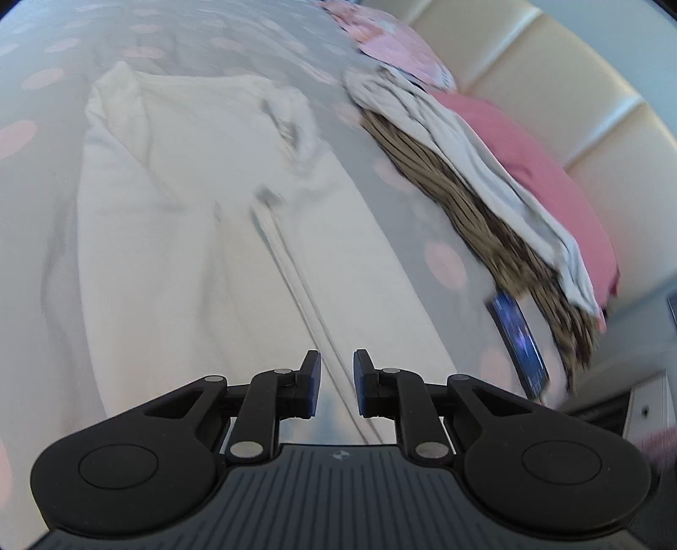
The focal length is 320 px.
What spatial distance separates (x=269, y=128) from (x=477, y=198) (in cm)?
33.5

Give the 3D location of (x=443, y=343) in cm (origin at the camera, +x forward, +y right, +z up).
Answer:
(30.9, 10.5, -6.3)

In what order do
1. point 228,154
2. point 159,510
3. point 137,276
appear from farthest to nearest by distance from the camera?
point 228,154 → point 137,276 → point 159,510

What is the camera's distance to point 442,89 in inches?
36.23

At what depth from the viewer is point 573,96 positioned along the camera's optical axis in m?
0.660

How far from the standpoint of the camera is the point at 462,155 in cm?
45.9

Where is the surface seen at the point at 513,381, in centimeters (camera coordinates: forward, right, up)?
(33.9, 21.6, -12.4)

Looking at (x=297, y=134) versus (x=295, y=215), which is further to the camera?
(x=297, y=134)

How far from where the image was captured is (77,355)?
0.482 ft

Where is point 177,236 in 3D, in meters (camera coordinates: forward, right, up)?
(0.227, -0.130, 0.037)

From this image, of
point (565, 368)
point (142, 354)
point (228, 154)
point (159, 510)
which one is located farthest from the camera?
point (565, 368)

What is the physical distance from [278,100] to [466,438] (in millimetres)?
464

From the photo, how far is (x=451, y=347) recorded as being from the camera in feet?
1.026

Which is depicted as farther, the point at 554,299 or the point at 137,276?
the point at 554,299

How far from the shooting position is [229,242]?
24.9 cm

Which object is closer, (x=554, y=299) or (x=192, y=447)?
(x=192, y=447)

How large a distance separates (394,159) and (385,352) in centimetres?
30.0

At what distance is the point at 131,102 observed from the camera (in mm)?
266

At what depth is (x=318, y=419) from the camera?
8.33 inches

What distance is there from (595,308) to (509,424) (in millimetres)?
583

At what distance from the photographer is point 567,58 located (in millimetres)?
623

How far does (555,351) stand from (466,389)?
0.481 meters

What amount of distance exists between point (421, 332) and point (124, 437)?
28.0cm
